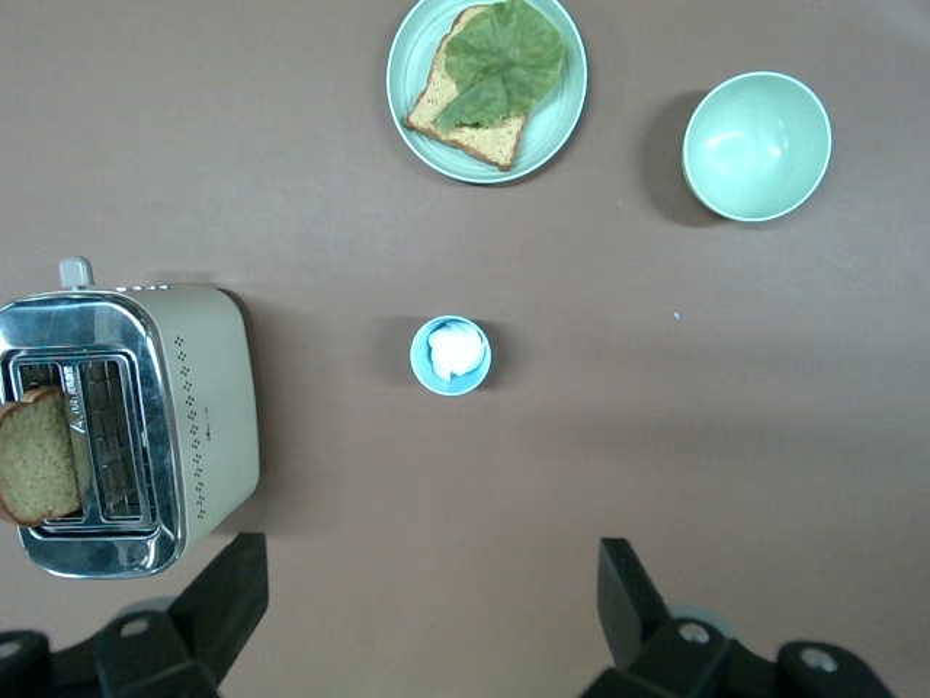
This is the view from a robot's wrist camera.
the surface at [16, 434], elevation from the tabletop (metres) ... 0.21
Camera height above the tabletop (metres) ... 0.61
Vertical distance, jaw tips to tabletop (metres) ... 0.46
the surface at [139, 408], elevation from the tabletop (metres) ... 0.18
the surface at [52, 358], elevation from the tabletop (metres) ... 0.18
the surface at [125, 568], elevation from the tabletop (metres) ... 0.17
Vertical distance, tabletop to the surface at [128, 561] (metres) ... 0.17
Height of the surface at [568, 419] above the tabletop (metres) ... 0.00
